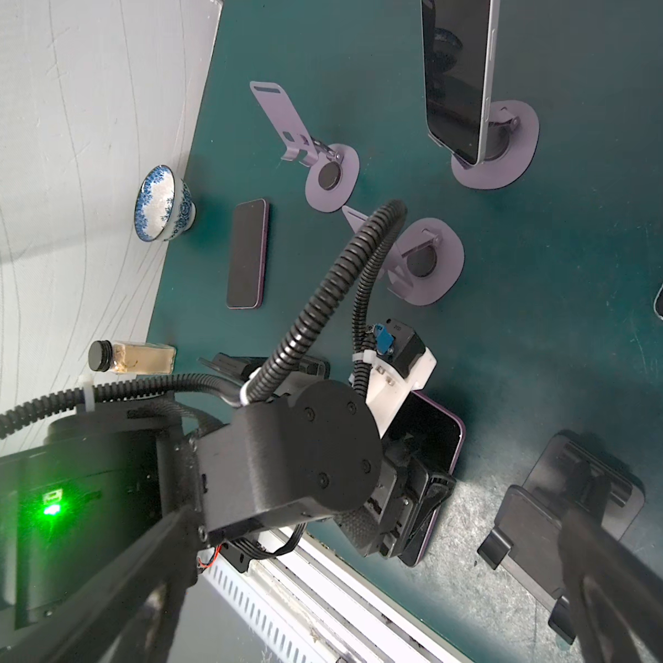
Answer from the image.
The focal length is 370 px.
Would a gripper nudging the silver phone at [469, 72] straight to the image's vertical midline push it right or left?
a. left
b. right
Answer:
a
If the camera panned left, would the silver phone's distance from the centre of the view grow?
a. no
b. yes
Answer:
b
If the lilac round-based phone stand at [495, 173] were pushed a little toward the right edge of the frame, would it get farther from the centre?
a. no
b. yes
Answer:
b
